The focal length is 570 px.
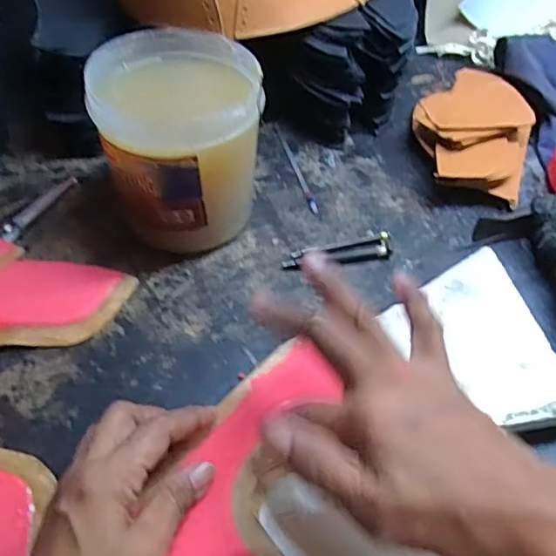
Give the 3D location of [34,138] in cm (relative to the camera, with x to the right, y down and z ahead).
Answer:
(-23.4, -13.4, 54.3)

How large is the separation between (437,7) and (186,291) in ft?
1.587

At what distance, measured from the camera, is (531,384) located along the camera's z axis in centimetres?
36.3

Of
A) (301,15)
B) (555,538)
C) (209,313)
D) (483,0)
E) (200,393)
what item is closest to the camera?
(555,538)

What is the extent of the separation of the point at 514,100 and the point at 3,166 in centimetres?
48.4

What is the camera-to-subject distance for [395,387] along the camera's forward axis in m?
0.248

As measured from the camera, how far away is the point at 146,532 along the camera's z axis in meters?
0.258

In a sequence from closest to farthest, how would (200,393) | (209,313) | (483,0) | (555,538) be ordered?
(555,538) < (200,393) < (209,313) < (483,0)

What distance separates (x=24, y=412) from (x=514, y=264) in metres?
0.386

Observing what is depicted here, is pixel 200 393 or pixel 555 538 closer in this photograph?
pixel 555 538

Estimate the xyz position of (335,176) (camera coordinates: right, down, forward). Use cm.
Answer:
(5.4, -9.5, 52.7)

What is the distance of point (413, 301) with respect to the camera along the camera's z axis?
0.993 ft

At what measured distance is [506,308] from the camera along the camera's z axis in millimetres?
408

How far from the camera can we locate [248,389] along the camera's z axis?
1.143ft

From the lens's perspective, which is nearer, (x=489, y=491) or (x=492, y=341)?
(x=489, y=491)

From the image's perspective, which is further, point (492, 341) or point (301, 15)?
point (301, 15)

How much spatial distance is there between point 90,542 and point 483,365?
0.851 ft

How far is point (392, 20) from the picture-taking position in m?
0.511

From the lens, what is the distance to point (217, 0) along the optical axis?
45.7cm

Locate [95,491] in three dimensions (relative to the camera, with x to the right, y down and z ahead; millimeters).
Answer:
(-82, 96, 254)

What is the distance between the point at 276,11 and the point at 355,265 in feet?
0.734

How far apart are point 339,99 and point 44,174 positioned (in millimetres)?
279

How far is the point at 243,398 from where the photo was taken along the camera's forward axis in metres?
0.344
